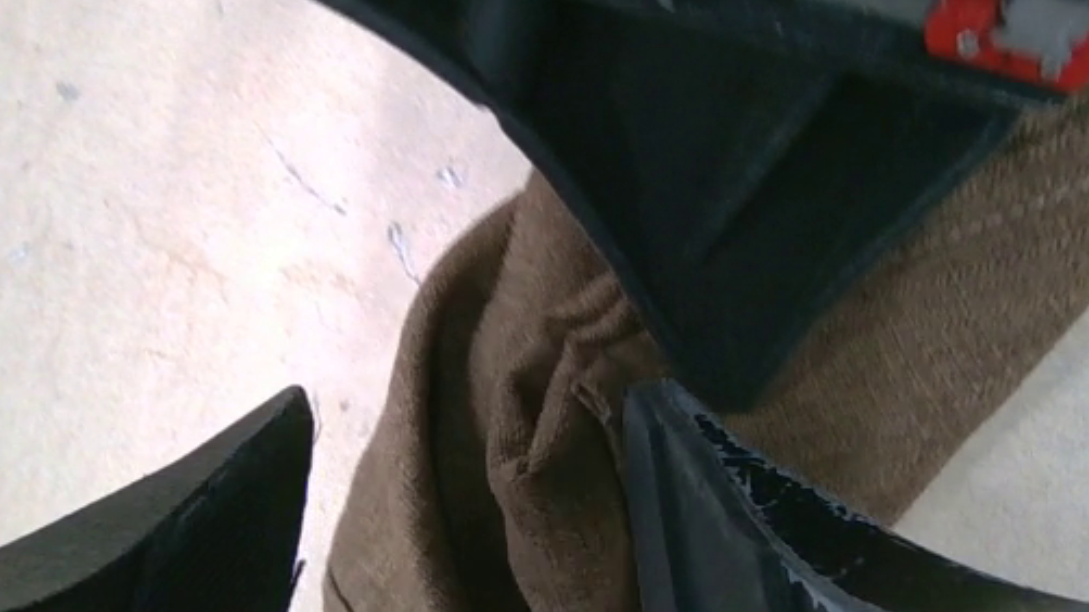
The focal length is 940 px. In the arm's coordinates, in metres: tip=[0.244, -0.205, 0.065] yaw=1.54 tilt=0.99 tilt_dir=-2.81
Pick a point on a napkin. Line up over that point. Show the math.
Napkin: pixel (465, 478)
Where the gripper would land: (558, 393)
Offset right in the picture: about -0.020 m
Offset up in the picture: about -0.018 m
Picture right, in the arm's axes = (cos(yaw), sin(yaw)) = (cos(1.54), sin(1.54)) = (0.031, 1.000)
Picture up, in the arm's axes = (-sin(yaw), cos(yaw)) = (-1.000, 0.031)
Move = offset right * picture right + offset up * picture up = -0.020 * (0.031, 1.000) + (-0.018) * (-1.000, 0.031) = (0.017, -0.021) m
Target = tip + move = (0.244, -0.205) + (0.017, -0.021) = (0.261, -0.226) m
Distance to move = sqrt(0.017^2 + (-0.021)^2) = 0.027 m
Lined up to begin with (within 0.02 m)? 0.027 >= 0.02, so no
